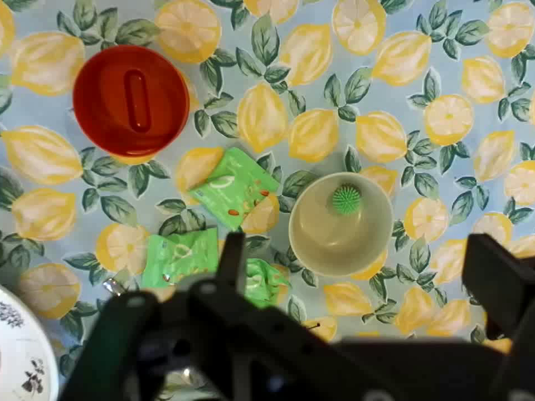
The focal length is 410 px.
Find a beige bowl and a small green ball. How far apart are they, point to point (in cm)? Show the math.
Beige bowl: at (315, 236), depth ~ 59.6 cm
Small green ball: at (346, 199), depth ~ 56.7 cm
Gap across the image ~ 6.7 cm
Depth gap = 59.6 - 56.7 = 2.9 cm
Straight-line distance = sqrt(gap across the image**2 + depth gap**2) = sqrt(6.7**2 + 2.9**2) = 7.3 cm
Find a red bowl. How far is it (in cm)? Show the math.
Location: (106, 105)
Opposite edges: (88, 59), (171, 142)
Size in the image = sqrt((171 - 88)**2 + (142 - 59)**2) = 117 px
Physical size ~ 12.8 cm
Depth = focal length * physical size / size in the image = 410 * 12.8 / 117 = 44.9 cm
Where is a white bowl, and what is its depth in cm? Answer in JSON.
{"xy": [20, 345], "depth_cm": 53.8}
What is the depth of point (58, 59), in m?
0.483
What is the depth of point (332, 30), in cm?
53.7
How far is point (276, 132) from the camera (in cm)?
55.5
